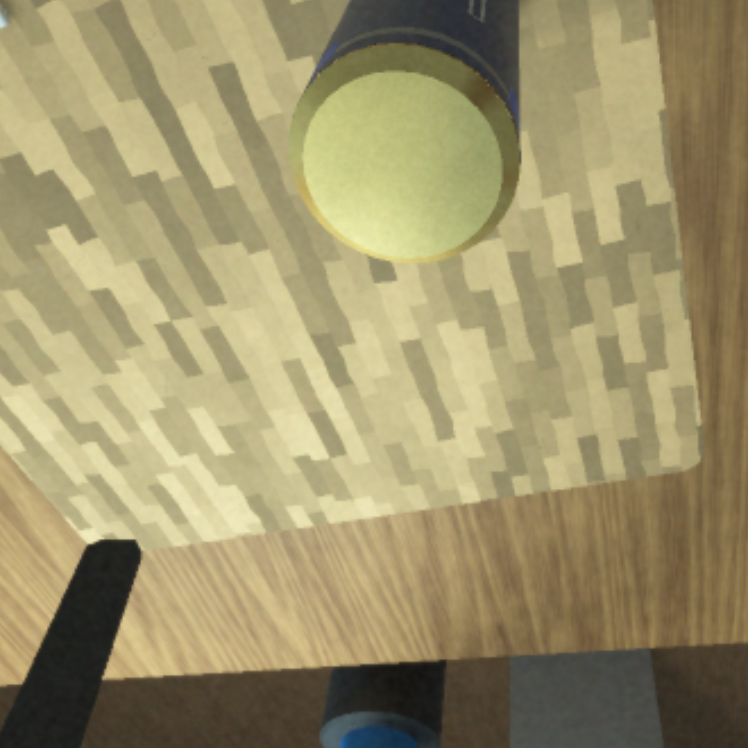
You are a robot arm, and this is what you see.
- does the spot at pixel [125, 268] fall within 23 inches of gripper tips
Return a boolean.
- True
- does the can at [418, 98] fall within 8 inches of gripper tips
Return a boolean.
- True
